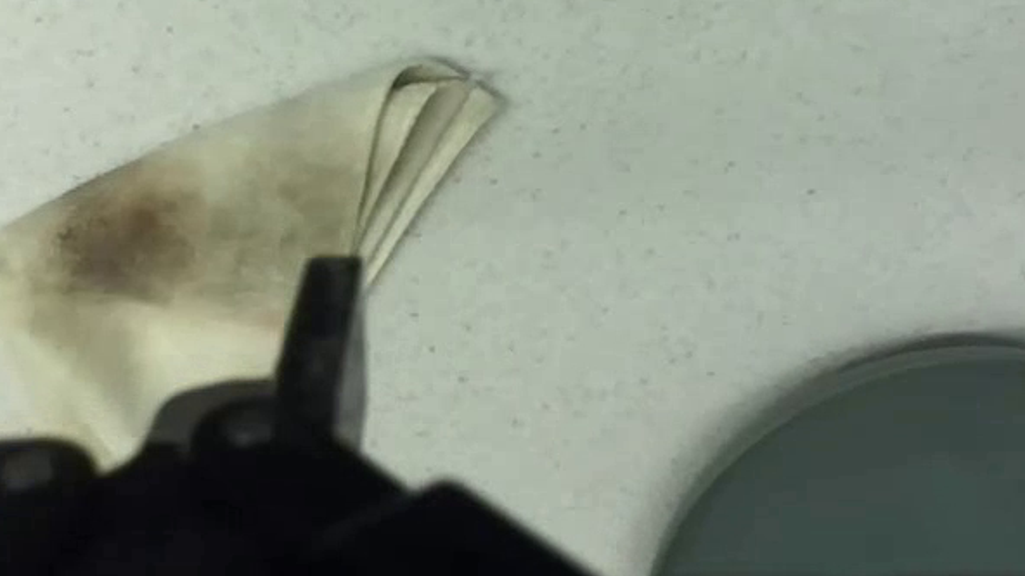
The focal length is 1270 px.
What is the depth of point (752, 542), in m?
0.523
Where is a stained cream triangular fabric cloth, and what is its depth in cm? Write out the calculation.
Location: (208, 224)
Opposite edges: (13, 364), (490, 126)
Apparent size = √((490 - 13)² + (364 - 126)²) = 533 px
Physical size ≈ 19.5 cm
Depth = focal length × physical size / apparent size = 1270 × 19.5 / 533 = 46.5 cm
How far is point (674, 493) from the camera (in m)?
0.535
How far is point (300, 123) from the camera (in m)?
0.443
